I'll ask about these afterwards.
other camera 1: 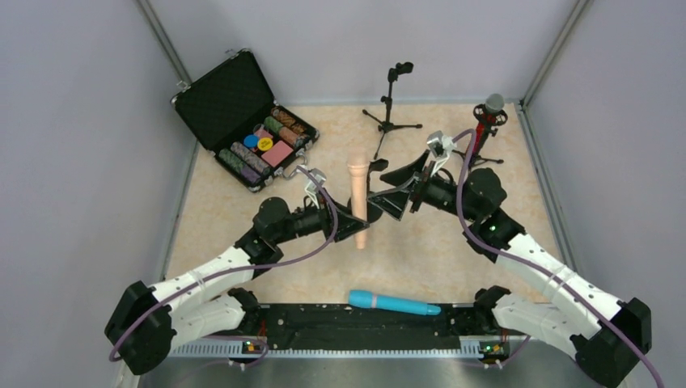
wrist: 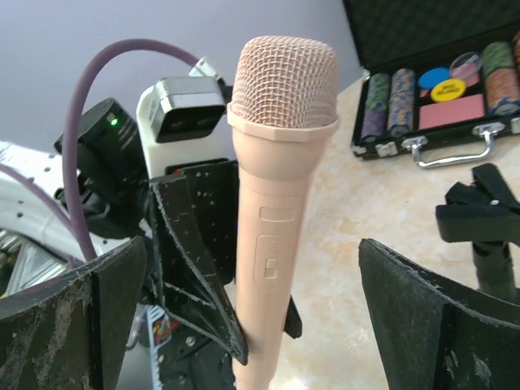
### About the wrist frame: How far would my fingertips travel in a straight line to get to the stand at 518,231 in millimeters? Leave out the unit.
153

